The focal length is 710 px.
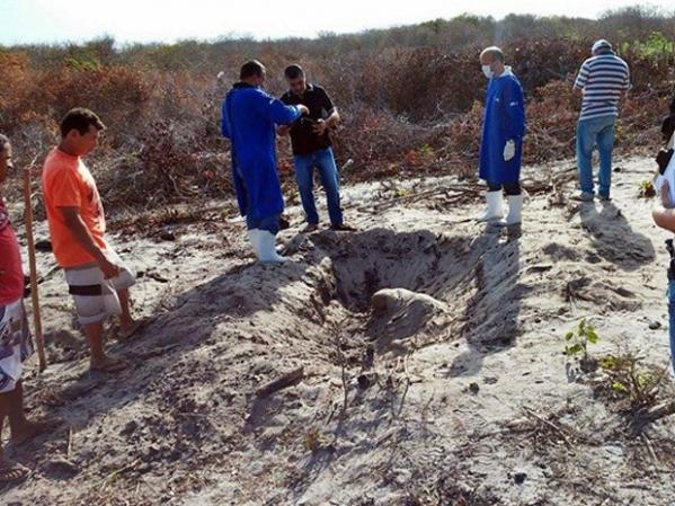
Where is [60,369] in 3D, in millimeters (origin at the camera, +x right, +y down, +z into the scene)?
(-1937, 811, 4935)

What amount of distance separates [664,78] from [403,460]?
13039mm

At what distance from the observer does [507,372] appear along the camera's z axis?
3927mm

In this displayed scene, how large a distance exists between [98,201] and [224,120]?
1.74 m

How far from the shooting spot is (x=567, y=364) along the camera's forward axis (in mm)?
3849

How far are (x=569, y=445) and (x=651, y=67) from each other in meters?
13.1

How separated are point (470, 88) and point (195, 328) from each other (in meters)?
11.9

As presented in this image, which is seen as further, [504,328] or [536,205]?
[536,205]

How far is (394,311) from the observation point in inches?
214

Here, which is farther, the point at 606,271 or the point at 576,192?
the point at 576,192

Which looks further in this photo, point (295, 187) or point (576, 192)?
point (295, 187)

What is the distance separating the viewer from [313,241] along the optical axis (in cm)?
666

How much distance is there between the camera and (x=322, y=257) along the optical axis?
254 inches

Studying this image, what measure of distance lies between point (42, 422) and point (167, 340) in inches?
40.5

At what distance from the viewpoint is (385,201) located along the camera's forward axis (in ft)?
26.7

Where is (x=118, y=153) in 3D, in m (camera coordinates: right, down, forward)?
(-3.73, -1.69, 12.07)

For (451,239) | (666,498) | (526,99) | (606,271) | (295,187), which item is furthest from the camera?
(526,99)

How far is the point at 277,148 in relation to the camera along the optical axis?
1156 cm

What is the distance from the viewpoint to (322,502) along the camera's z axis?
3.33 m

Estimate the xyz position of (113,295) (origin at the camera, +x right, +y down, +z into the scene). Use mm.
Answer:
(-1471, 281, 4634)

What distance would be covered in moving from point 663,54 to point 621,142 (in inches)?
235

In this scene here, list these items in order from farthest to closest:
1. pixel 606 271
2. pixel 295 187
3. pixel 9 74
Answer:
pixel 9 74 > pixel 295 187 > pixel 606 271

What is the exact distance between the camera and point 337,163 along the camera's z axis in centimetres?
1078
